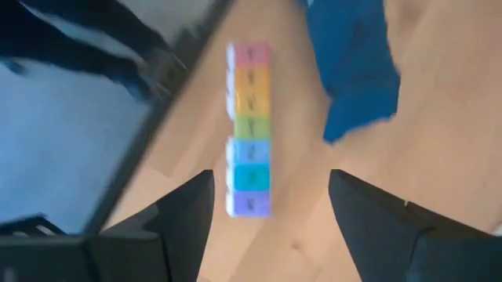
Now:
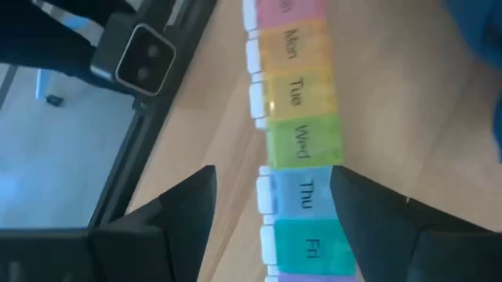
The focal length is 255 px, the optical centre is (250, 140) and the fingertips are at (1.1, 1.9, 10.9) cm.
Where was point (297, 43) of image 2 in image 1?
[255, 79]
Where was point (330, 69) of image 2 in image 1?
[269, 94]
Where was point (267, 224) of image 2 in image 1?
[231, 168]
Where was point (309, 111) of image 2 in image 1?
[256, 113]
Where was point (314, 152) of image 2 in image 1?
[256, 133]
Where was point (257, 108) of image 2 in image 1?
[230, 108]
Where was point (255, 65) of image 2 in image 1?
[232, 85]
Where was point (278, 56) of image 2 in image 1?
[244, 83]
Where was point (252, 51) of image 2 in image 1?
[231, 78]
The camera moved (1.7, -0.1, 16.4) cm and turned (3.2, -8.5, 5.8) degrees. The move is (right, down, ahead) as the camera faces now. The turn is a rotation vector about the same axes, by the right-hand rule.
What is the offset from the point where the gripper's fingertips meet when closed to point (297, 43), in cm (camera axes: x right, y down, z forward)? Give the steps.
Match in image 1: (255, 79)
Lens distortion: small
Without the rotation = (255, 79) rotated by (-3.2, 8.5, -5.8) degrees = (287, 91)
Shift in y = 91 − 43 = 48 px
Pixels from centre = 91 − 140 = -49 px
Depth = (focal length × move down − pixels from centre × move ahead) ÷ shift = (255 × (-0.1) − (-49) × 16.4) ÷ 48 = (-25.5 − (-803.6)) ÷ 48 = 778.1 ÷ 48 = 16.2 cm
Right of the camera = (x − centre x) × depth ÷ focal length = (297 − 250) × 16.2 ÷ 255 = 3.0 cm
Down from the camera = (y − centre y) × depth ÷ focal length = (43 − 140) × 16.2 ÷ 255 = -6.2 cm
Offset = (right, down, depth) − fingertips = (3.0, -6.2, 16.2) − (1.1, 1.9, 10.9) = (1.9, -8.1, 5.3) cm
Between the fingers? no
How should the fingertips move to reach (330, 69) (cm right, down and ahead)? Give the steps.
Match in image 1: (269, 94)
Lens distortion: small, but the shift is too small to rely on once the turn is undone
Estimated depth ≈ 15.8 cm
Right of the camera = (x − centre x) × depth ÷ focal length = (330 − 250) × 15.8 ÷ 255 = 5.0 cm
Down from the camera = (y − centre y) × depth ÷ focal length = (69 − 140) × 15.8 ÷ 255 = -4.4 cm
Offset = (right, down, depth) − fingertips = (5.0, -4.4, 15.8) − (1.1, 1.9, 10.9) = (3.9, -6.3, 4.9) cm
Between the fingers? no
